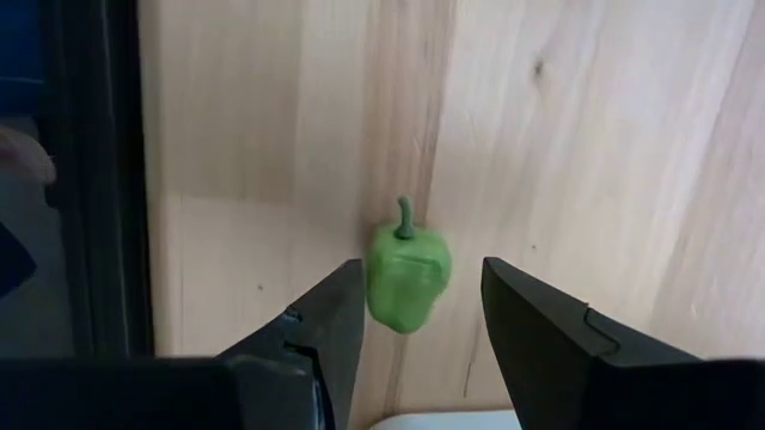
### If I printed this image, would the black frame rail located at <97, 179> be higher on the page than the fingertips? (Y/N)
Y

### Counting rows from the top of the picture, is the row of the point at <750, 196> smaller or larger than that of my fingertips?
smaller

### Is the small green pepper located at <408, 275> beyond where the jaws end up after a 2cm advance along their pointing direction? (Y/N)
N

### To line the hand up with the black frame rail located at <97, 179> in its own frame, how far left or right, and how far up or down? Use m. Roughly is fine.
0.10m to the left, 0.02m up

